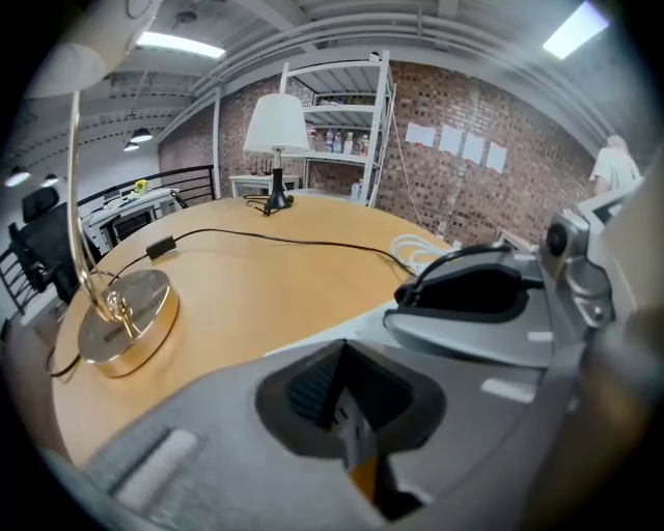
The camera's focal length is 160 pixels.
what is the distance from camera to the spot at (337, 147) minus the distance to the spot at (272, 225)

Roughly 31.7 inches farther from the camera.

what is the distance from camera to the spot at (478, 211) minus the distance to the spot at (264, 309)

Roughly 46.7 inches farther from the camera.

what is the distance from camera to the spot at (324, 175) minus the distance to the spot at (391, 351)

Roughly 67.3 inches farther from the camera.

